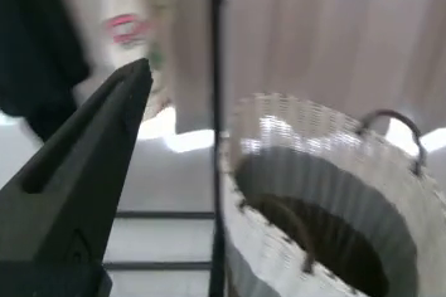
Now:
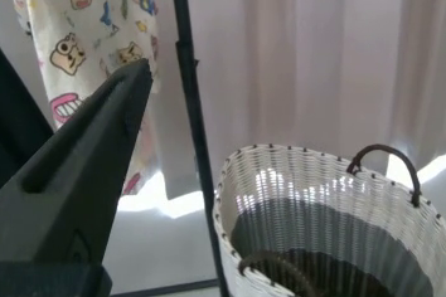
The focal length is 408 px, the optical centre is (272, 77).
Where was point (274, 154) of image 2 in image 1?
[285, 104]
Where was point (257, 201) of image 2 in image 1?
[263, 147]
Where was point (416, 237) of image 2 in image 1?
[411, 204]
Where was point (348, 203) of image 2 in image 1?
[350, 162]
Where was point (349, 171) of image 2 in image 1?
[356, 132]
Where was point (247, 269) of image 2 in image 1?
[246, 208]
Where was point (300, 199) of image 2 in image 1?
[304, 151]
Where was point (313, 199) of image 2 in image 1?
[316, 153]
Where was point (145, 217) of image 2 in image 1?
[151, 147]
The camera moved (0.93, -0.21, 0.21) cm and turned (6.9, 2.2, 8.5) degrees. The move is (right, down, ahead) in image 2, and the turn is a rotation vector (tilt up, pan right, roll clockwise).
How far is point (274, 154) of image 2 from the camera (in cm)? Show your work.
In image 1: (285, 104)
Lens distortion: small
Without the rotation = (285, 104) rotated by (-6.9, -2.2, -8.5) degrees = (277, 153)
Parallax in x = 277 − 274 = 3 px, too small to triangulate
Depth ≈ 87.4 cm
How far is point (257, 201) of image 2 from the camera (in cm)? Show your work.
In image 1: (263, 147)
Lens distortion: small
Without the rotation = (263, 147) rotated by (-6.9, -2.2, -8.5) degrees = (261, 201)
Parallax in x = 261 − 257 = 4 px, too small to triangulate
Depth ≈ 90.7 cm
